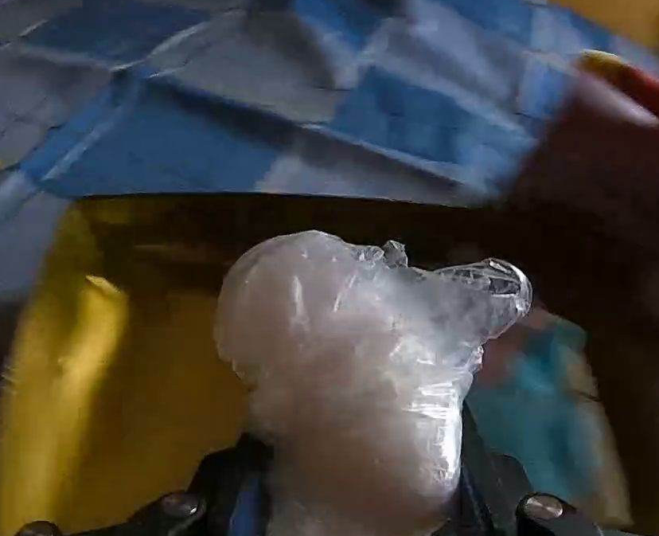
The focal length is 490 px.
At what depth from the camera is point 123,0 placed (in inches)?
18.61

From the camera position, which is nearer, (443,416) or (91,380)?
(443,416)

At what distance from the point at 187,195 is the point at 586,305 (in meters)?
0.215

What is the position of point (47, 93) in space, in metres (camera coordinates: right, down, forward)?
(-0.230, -0.142, 0.330)

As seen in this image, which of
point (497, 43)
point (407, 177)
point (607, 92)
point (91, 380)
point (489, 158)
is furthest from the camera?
point (497, 43)

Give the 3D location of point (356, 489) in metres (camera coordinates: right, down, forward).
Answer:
(0.005, 0.042, 0.086)

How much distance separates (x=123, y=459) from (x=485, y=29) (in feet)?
1.851

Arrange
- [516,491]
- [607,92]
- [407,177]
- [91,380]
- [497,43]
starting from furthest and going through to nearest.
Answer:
[497,43] > [407,177] > [607,92] > [91,380] > [516,491]

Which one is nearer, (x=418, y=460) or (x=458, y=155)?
(x=418, y=460)

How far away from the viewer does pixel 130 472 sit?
180 millimetres

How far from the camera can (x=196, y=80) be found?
14.23 inches

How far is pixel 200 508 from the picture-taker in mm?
73

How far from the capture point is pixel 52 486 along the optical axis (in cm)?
16.1

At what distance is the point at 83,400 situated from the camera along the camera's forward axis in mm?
195

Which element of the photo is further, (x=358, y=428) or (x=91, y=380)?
(x=91, y=380)

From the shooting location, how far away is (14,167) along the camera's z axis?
277mm

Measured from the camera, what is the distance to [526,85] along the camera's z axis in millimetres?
483

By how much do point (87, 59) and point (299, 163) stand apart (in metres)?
0.234

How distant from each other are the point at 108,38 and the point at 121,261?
292 millimetres

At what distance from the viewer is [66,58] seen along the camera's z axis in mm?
366

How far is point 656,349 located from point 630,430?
56mm

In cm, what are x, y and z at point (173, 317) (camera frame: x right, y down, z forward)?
(-7.7, 2.4, 23.1)
